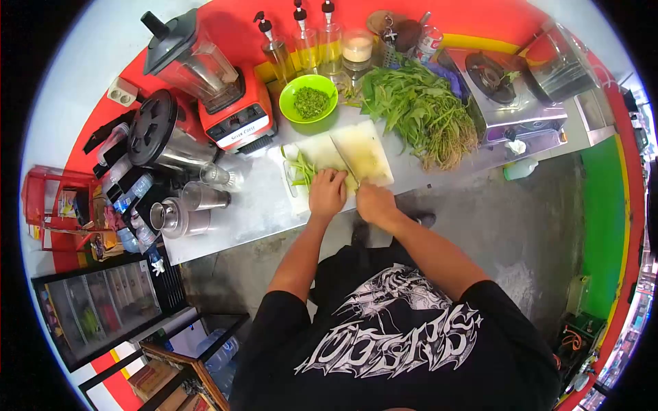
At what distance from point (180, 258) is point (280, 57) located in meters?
0.774

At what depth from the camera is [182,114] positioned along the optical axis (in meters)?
0.444

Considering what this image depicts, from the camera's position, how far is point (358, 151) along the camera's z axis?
23.64 inches

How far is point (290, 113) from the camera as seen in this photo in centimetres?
58.1

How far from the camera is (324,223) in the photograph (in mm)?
527

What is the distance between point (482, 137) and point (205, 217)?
2.993ft

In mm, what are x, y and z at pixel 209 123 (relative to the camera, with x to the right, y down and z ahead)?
(-351, -224, 444)

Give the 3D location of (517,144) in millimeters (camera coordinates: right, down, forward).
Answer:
(685, -248, 576)

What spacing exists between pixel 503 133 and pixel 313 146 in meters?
0.630

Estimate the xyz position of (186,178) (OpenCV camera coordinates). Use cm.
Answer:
(-48.8, -9.4, 52.2)

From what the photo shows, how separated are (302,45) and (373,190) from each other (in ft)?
1.470

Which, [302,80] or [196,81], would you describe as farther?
[302,80]

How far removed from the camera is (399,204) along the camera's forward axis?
141.3 cm

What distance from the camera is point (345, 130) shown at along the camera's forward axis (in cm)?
59.5

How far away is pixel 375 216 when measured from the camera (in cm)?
45.8

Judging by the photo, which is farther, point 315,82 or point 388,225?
point 315,82

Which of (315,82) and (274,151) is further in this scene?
(274,151)

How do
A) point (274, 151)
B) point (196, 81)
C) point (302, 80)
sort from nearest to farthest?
point (196, 81) < point (302, 80) < point (274, 151)

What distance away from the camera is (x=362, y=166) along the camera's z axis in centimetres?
60.0

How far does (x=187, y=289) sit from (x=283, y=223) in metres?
1.503

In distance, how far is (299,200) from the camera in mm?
607

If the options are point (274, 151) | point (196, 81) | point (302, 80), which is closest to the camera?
point (196, 81)

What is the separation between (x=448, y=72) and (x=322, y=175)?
53.8 cm
